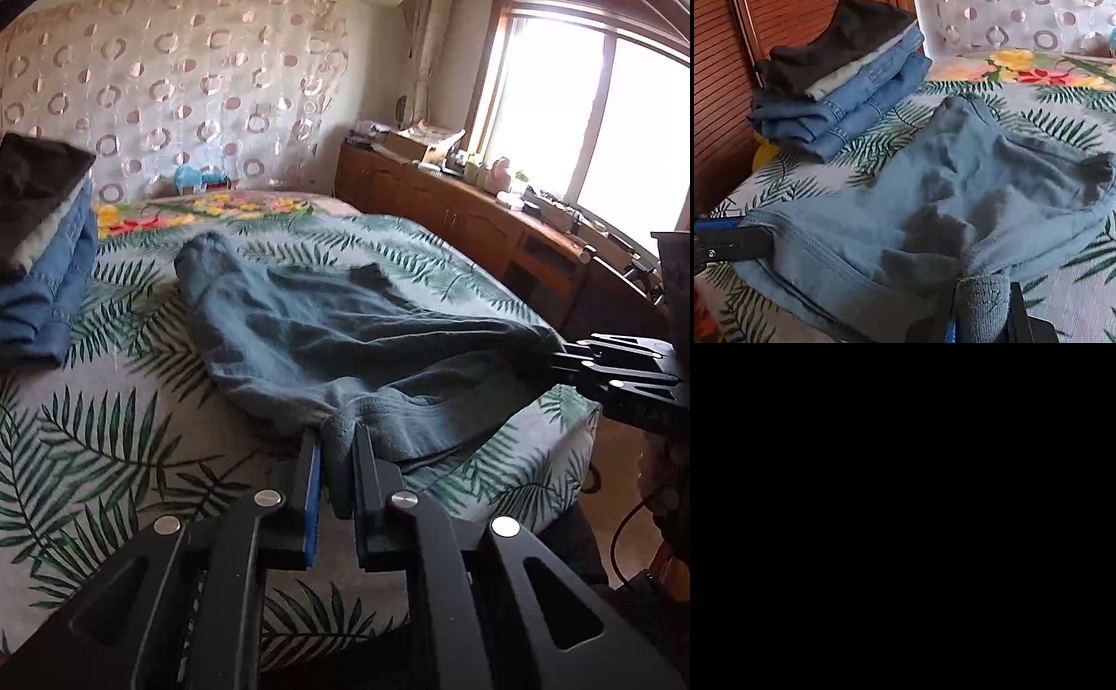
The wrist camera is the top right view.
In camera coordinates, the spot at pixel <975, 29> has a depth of 2.35 m.
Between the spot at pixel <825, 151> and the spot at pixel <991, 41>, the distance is 2.18 m.
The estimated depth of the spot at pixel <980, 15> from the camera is 2.26 m.
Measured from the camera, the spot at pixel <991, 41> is 2.33 m away.
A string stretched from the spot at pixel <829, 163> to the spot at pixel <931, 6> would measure 2.36 m.
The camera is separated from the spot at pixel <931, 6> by 2.45 m.
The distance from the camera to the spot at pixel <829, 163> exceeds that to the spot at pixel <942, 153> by 0.08 m.
